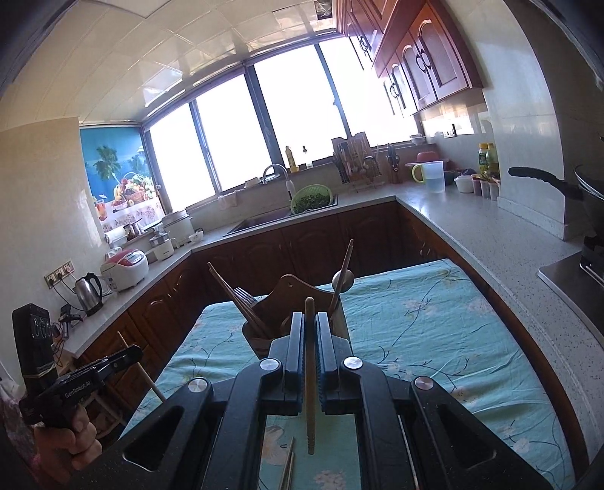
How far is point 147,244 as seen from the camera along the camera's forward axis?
156.7cm

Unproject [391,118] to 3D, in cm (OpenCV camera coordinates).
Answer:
(80.5, -132.9, 181.0)

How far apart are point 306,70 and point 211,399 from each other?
2.444m

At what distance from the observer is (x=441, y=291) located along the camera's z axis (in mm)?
437

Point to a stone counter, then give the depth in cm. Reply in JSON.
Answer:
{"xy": [472, 226], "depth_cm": 54.8}

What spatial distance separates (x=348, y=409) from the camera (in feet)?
0.220

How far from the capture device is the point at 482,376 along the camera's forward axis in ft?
0.749

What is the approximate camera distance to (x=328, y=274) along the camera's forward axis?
1.432m

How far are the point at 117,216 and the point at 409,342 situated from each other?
204.2cm

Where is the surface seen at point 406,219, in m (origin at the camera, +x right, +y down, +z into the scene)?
(0.484, -0.188, 1.044)

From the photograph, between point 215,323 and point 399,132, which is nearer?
point 215,323

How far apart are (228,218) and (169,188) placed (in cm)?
79.7

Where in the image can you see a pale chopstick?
(310, 377)

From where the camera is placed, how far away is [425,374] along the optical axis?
0.283m

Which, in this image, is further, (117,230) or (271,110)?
(271,110)

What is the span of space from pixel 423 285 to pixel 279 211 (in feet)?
4.829

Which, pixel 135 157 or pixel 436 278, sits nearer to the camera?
pixel 436 278

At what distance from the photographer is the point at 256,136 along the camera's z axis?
1.946 meters

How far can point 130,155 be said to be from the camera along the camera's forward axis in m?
1.566
